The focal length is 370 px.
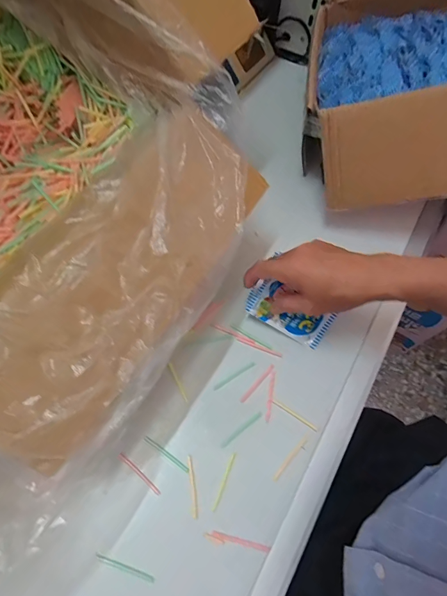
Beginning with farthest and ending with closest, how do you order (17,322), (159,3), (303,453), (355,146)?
1. (355,146)
2. (303,453)
3. (159,3)
4. (17,322)

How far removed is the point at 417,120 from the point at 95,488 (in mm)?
559

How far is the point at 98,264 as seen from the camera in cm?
31.7

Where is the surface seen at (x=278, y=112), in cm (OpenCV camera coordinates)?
(12.9, -43.8, 86.5)

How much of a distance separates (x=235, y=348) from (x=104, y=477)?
205 mm

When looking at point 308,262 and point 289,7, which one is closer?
point 308,262

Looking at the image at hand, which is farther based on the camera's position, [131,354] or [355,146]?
[355,146]

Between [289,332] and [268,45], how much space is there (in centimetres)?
60.1

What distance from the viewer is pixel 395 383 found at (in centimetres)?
116.7

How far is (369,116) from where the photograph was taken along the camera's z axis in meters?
0.453

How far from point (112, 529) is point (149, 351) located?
0.674 ft

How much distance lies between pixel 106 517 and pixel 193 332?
0.737ft

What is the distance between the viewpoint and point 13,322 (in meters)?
0.290

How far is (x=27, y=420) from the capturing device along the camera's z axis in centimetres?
27.9

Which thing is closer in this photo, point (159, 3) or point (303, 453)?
point (159, 3)

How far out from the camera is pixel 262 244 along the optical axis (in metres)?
0.557

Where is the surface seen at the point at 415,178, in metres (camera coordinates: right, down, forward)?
(0.259, -0.161, 0.494)

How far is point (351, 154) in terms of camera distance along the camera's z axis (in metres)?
0.502

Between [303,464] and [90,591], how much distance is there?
246 millimetres

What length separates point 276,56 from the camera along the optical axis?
77.6cm

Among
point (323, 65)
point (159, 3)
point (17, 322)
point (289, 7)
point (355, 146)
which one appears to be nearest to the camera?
point (17, 322)

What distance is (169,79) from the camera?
0.384 metres

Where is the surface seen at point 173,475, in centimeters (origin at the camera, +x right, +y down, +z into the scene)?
(-5.5, 19.5, 40.3)
